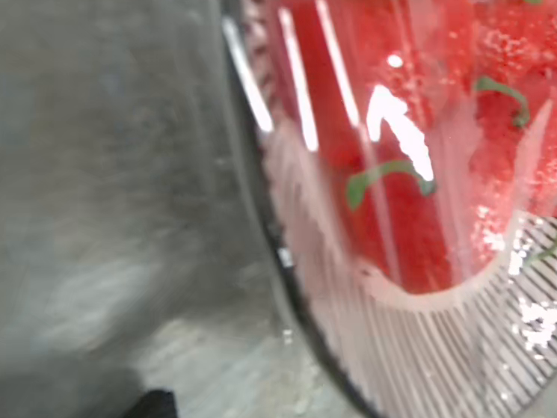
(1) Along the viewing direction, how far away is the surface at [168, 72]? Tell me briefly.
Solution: Maybe 0.097 m.
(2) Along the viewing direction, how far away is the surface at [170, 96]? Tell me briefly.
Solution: Maybe 0.098 m.
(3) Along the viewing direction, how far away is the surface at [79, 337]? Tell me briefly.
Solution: Maybe 0.097 m.
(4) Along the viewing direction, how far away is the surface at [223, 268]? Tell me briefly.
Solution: Maybe 0.112 m.
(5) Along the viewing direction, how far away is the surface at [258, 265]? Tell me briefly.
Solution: Maybe 0.118 m.
